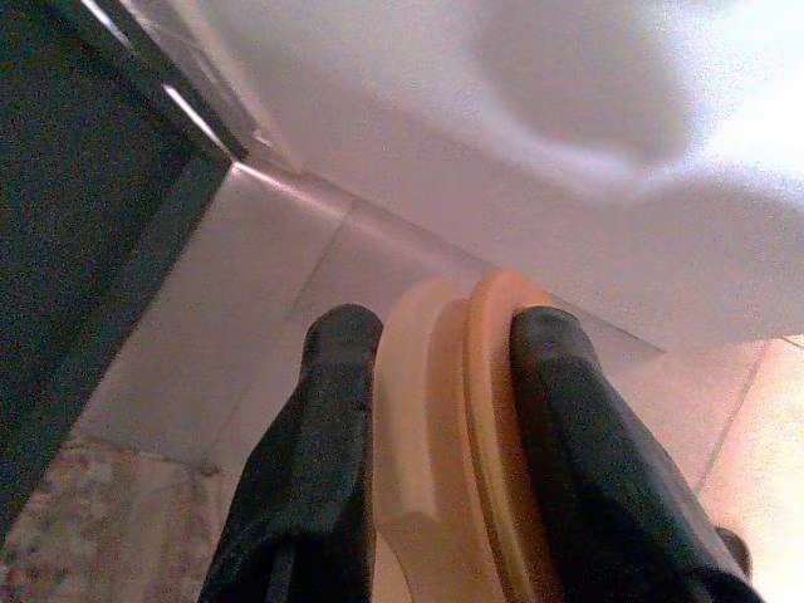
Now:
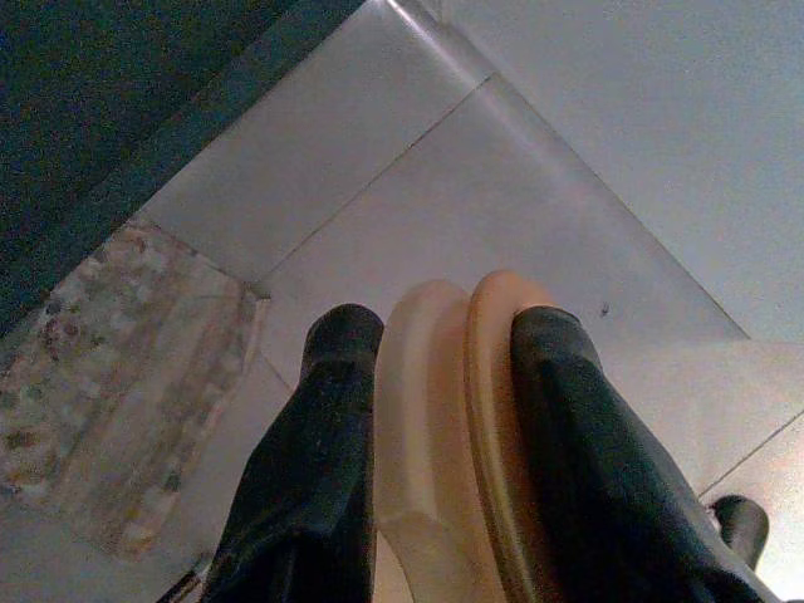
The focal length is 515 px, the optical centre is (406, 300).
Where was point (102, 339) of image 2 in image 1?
[67, 571]
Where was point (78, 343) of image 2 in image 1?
[44, 582]
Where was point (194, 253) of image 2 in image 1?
[136, 452]
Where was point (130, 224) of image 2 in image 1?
[68, 446]
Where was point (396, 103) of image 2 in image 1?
[280, 253]
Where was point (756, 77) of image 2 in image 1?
[525, 165]
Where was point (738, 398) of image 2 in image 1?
[675, 408]
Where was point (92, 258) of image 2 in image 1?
[38, 491]
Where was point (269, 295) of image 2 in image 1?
[218, 469]
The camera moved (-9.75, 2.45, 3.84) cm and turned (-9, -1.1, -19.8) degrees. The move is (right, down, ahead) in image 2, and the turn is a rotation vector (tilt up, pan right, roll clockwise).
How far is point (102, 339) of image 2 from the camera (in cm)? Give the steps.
In image 1: (67, 571)
Lens distortion: small
Without the rotation = (67, 571) rotated by (9, 1.1, 19.8) degrees = (43, 356)
Shift in x = 43 - 102 = -59 px
Pixels from centre = 43 - 406 = -363 px
Depth = (focal length * move right - pixels from centre * move ahead) / shift = (515 * (-9.75) - (-363) * 3.84) / (-59) = (-5021.25 - (-1393.92)) / (-59) = -3627.33 / (-59) = 61.5 cm
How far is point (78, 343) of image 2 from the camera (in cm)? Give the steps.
In image 1: (44, 582)
Lens distortion: small
Without the rotation = (44, 582) rotated by (9, 1.1, 19.8) degrees = (20, 358)
Shift in x = 20 - 78 = -58 px
Pixels from centre = 20 - 406 = -386 px
Depth = (focal length * move right - pixels from centre * move ahead) / shift = (515 * (-9.75) - (-386) * 3.84) / (-58) = (-5021.25 - (-1482.24)) / (-58) = -3539.01 / (-58) = 61.0 cm
